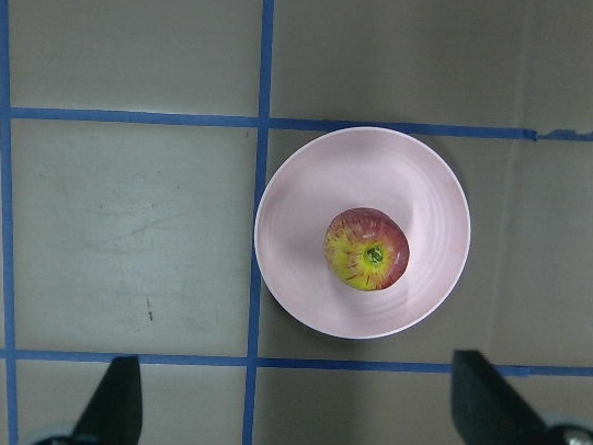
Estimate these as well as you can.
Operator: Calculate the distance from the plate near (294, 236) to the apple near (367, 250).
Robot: 3.5 inches
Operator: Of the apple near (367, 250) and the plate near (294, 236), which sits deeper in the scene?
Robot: the plate
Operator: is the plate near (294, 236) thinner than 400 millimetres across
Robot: yes
